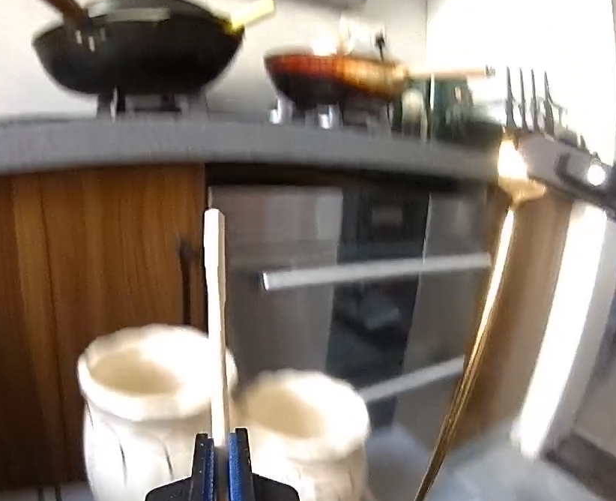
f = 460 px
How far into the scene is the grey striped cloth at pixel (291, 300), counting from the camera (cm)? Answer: not in this picture
Checking: how far is pixel (468, 43) from pixel (402, 276) (cm)? Answer: 101.4
How far does pixel (411, 133) lie from the point of view of this shot (cm)? Answer: 122.6
At which pixel can you see the cream two-pot ceramic holder, and how far away, in cm? Answer: (164, 409), 19.5 centimeters
